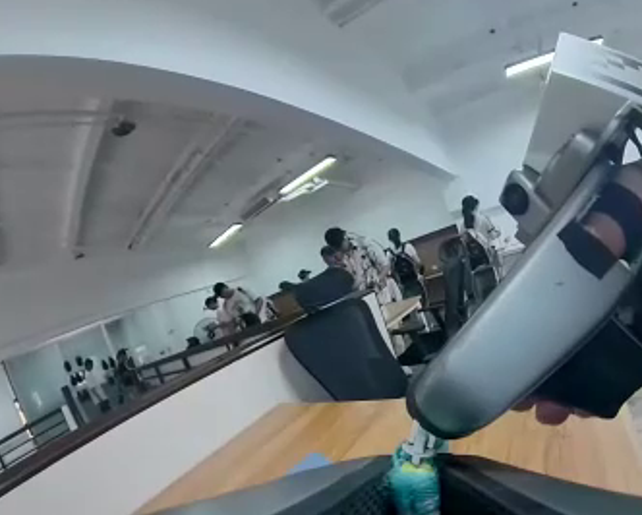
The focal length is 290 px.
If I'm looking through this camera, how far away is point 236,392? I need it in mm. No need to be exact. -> 906
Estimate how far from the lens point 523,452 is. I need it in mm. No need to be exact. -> 299
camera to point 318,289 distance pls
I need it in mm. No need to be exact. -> 1157
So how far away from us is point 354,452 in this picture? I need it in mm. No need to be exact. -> 510
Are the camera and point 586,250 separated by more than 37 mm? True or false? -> true
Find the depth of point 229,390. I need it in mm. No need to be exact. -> 895
